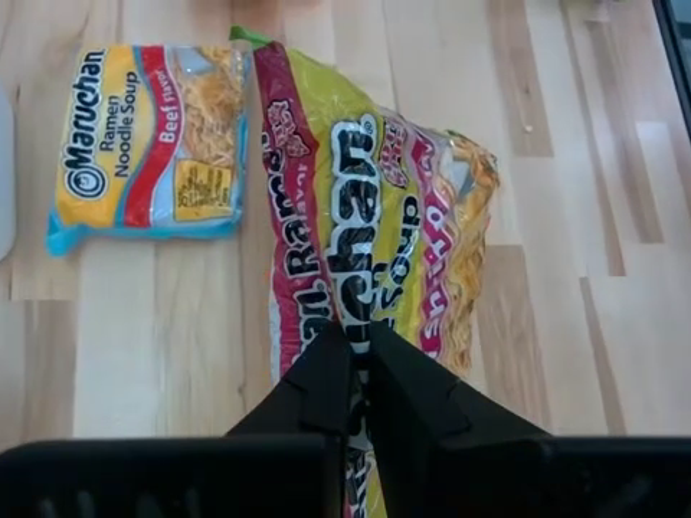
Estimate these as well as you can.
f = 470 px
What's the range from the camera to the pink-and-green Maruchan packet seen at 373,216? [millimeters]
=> The depth of the pink-and-green Maruchan packet seen at 373,216 is 105mm.
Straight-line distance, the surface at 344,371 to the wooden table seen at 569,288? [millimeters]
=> Measured point to point, the surface at 344,371 and the wooden table seen at 569,288 are 326mm apart.
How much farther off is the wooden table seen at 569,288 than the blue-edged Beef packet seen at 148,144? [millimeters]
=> Relative to the blue-edged Beef packet seen at 148,144, the wooden table seen at 569,288 is further back by 87mm.
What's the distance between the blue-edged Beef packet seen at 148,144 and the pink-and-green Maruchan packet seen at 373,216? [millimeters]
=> Between the blue-edged Beef packet seen at 148,144 and the pink-and-green Maruchan packet seen at 373,216, the distance is 216mm.
